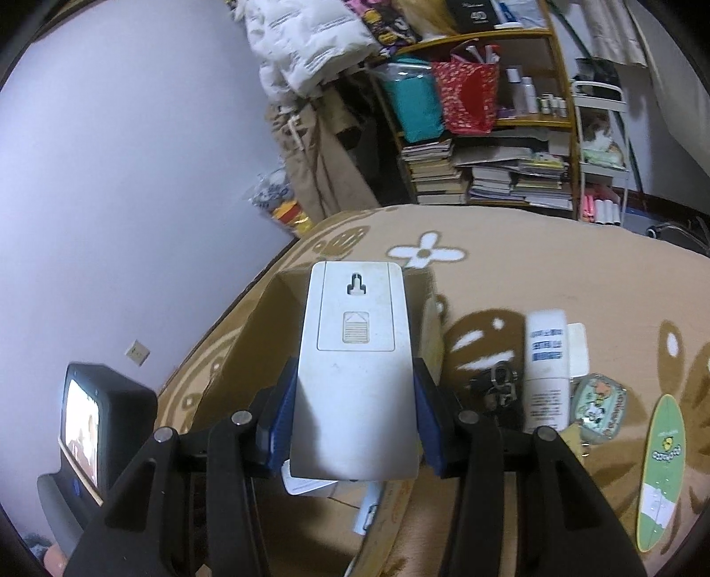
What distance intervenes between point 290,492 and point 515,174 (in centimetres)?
109.8

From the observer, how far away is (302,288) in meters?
0.252

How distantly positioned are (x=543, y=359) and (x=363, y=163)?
3.615 feet

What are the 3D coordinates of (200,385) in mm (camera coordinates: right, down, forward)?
(-242, 142, 365)

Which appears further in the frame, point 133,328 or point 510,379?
point 133,328

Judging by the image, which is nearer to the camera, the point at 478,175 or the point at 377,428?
the point at 377,428

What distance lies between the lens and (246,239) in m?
1.176

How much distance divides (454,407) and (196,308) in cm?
122.8

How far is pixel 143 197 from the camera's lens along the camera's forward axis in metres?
0.792

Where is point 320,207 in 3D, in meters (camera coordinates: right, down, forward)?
(-0.141, -0.370, 1.113)

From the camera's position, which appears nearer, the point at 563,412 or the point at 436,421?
the point at 436,421

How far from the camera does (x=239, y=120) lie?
38.63 inches

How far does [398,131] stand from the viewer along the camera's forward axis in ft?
2.921

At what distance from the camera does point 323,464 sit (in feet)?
0.286

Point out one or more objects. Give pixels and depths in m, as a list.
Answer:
- grey remote (355, 368): 0.107 m

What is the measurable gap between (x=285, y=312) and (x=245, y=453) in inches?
7.58

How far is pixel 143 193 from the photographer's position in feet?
2.589

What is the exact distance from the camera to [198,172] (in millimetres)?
933
